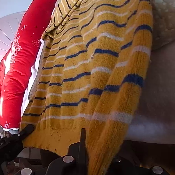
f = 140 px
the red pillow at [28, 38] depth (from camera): 67.7 centimetres
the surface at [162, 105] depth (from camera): 11.5 centimetres
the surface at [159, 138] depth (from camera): 14.2 centimetres
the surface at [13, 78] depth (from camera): 64.9 centimetres
